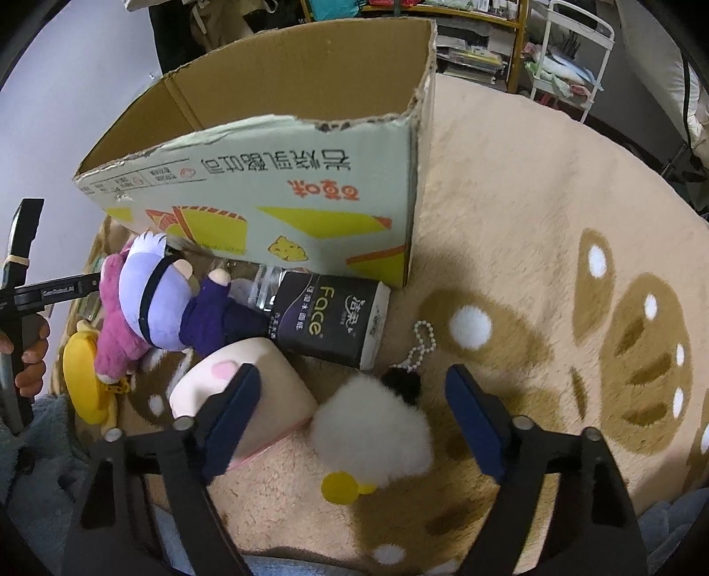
depth margin the point at (240, 238) over the white pompom at (377, 430) (metres) = 0.04
the box at (275, 133) z distance from camera (metres) = 0.07
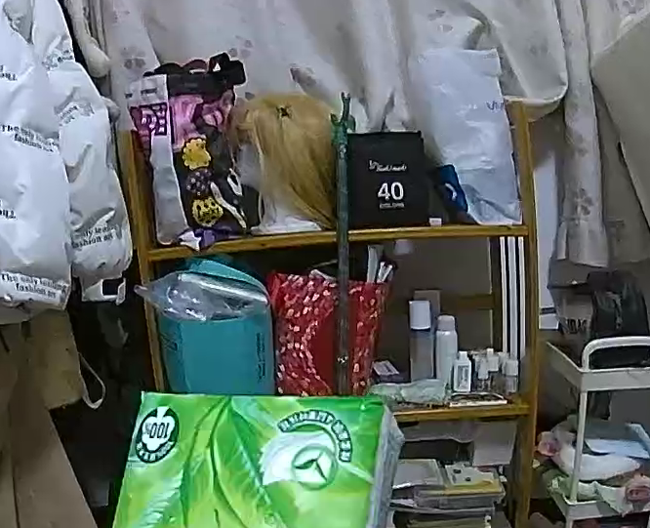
the point at (571, 380) z distance from camera (metres) = 0.93
